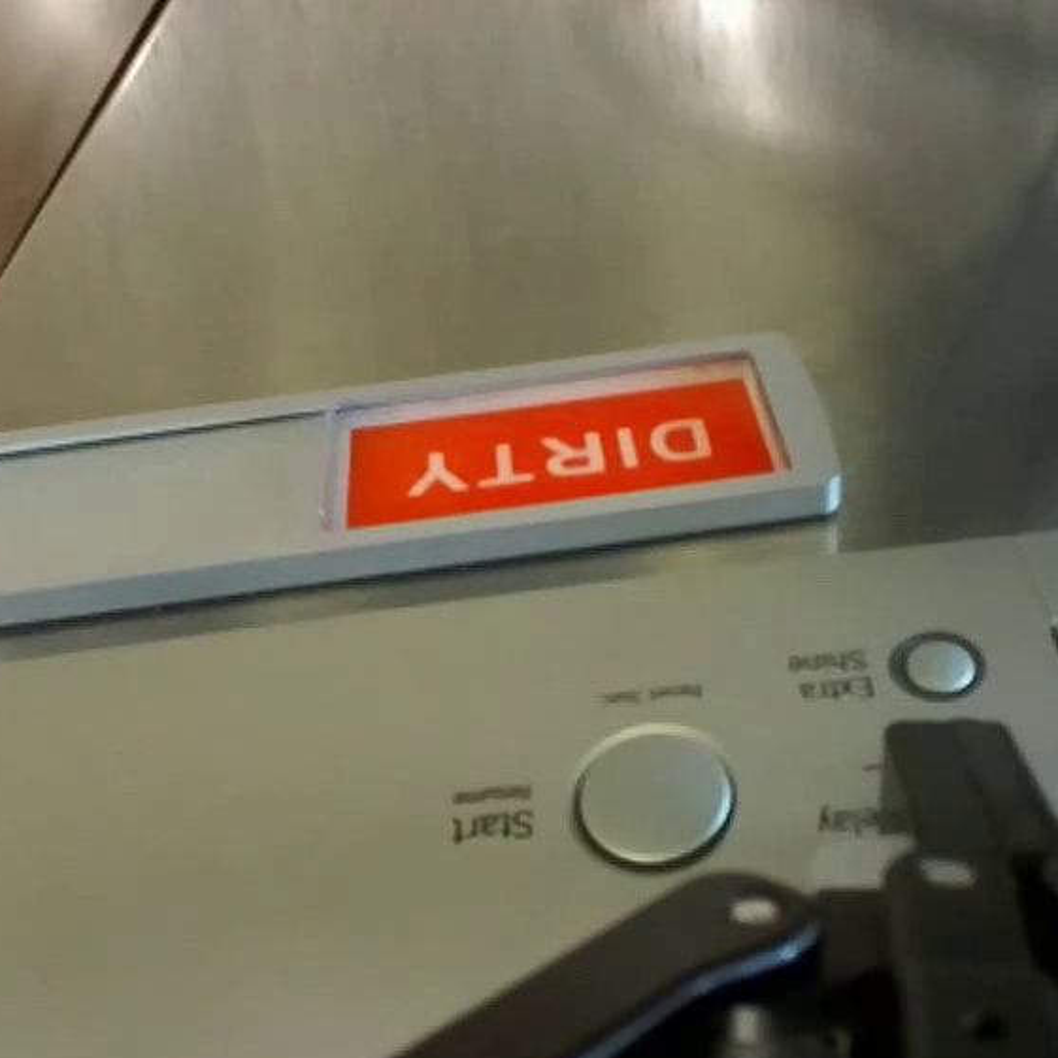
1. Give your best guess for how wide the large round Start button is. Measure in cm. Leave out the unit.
2.1
